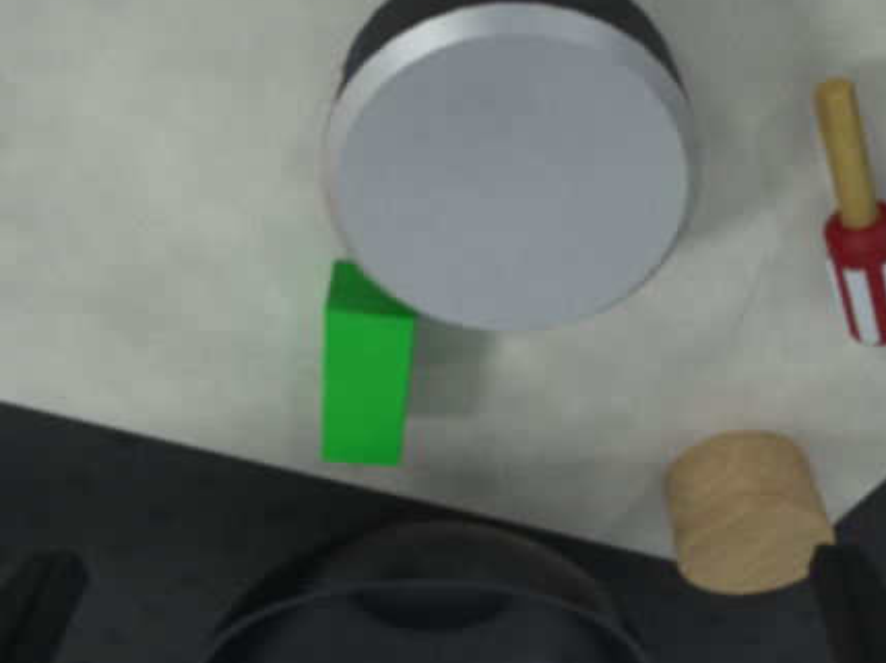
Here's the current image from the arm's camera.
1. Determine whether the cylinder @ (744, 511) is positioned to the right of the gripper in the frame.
yes
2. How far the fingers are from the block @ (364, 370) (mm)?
about 140 mm
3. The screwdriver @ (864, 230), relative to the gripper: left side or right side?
right
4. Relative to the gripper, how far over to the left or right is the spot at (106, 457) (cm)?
13.4 cm left
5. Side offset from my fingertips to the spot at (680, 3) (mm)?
46 mm right
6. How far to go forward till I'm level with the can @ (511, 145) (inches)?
about 3.9 in
